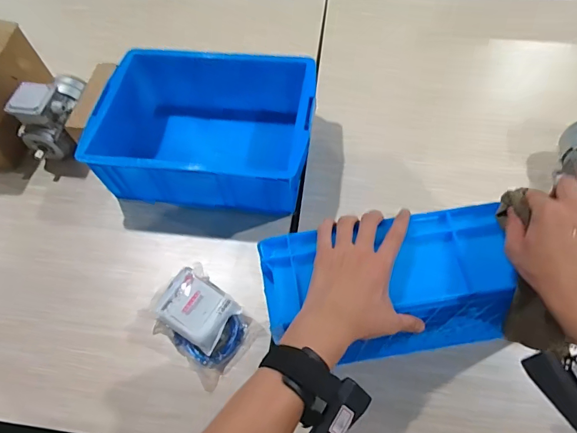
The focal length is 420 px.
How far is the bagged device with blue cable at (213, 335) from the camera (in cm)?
72.6
